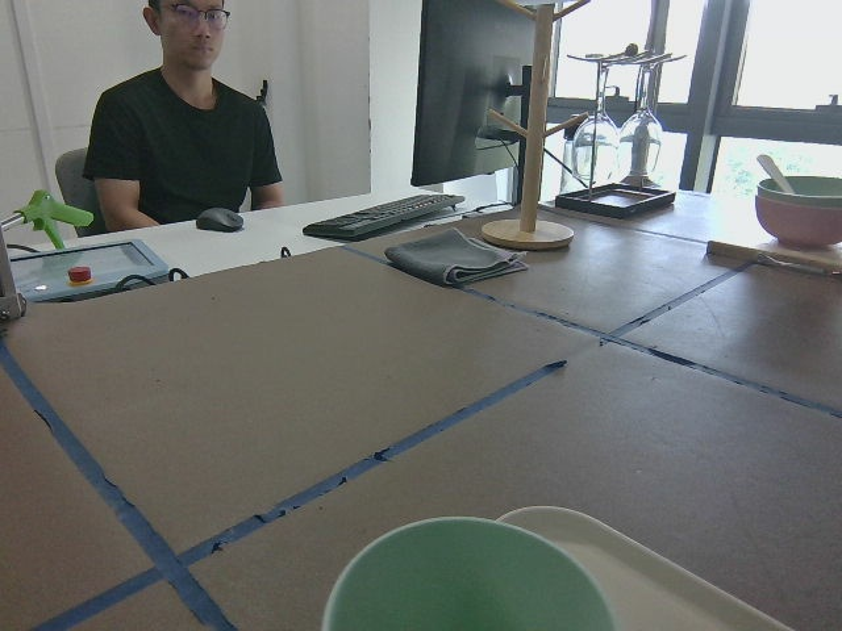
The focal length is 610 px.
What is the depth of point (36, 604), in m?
0.26
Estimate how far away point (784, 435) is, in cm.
40.0
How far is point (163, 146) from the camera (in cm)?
153.7
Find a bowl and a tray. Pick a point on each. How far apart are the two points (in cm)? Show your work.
Bowl: pixel (445, 572), depth ≈ 20.9 cm
Tray: pixel (612, 200), depth ≈ 109.7 cm
Difference across the image ≈ 44.8 cm
Depth difference = 109.7 - 20.9 = 88.8 cm
Distance = √(difference across the image² + depth difference²) = √(44.8² + 88.8²) = 99.5 cm
